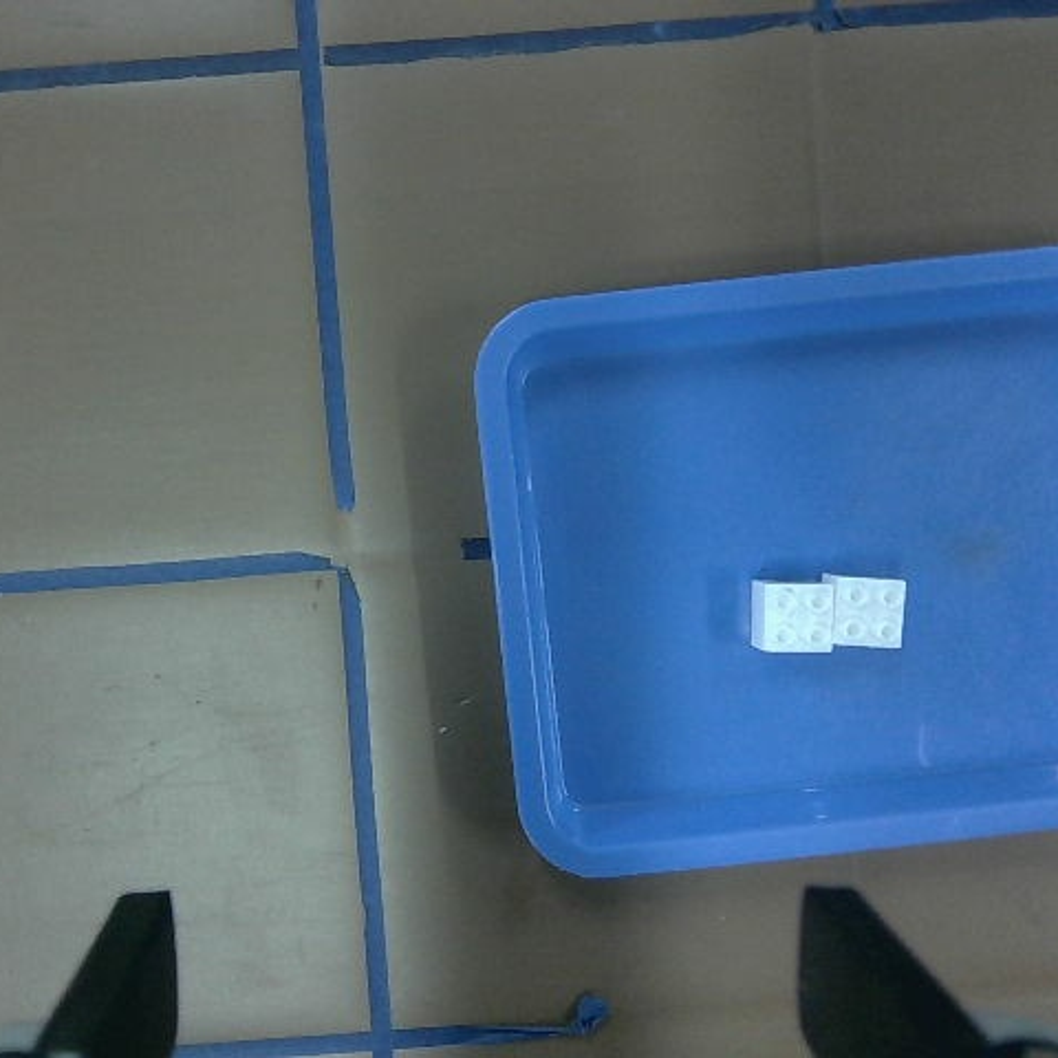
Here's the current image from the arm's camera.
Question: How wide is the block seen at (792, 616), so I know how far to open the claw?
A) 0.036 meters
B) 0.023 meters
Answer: A) 0.036 meters

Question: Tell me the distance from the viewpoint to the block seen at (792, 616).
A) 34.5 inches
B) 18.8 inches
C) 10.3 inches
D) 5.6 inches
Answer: B) 18.8 inches

